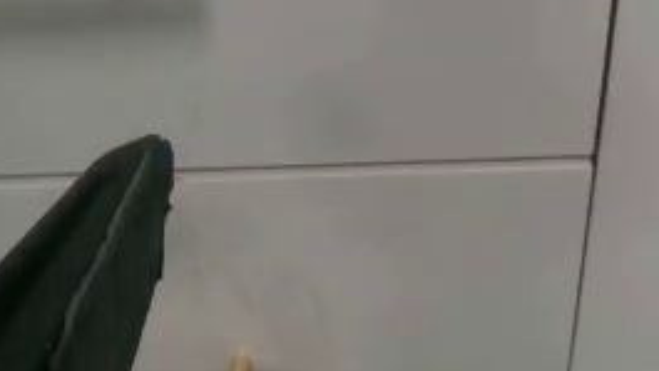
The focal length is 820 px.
(1) quick check: the surface at <195, 267> or the surface at <428, 23> closer to cam? Reply in plain English.
Solution: Closer: the surface at <428, 23>
(2) Depth to the surface at <540, 362>, please. In cm, please. Reply in plain English.
Solution: The surface at <540, 362> sits about 43.3cm away.
(3) Say how far the surface at <441, 31> is from the surface at <21, 6>. In cm, please. Reply in plain English.
Solution: It comes to 15.0cm.
(4) Estimate the real-world distance between the surface at <242, 143> and the surface at <560, 38>. In cm, please. Reply in plain English.
Solution: My estimate is 13.5cm.
(5) What's the depth of the surface at <441, 31> in this frame? In cm, please. Reply in plain English.
Solution: It's about 30.1cm away.
(6) What's the range from the camera to the surface at <242, 143>? In cm, please. Reply in plain English.
Solution: Depth: 34.0cm.
(7) Now find how far the surface at <428, 23> is from the surface at <195, 267>. In cm, please. Reply in plain English.
Solution: Around 16.7cm, point to point.
(8) So how far away from us is the surface at <21, 6> in this picture? In cm, please. Reply in plain English.
Solution: Around 29.9cm.
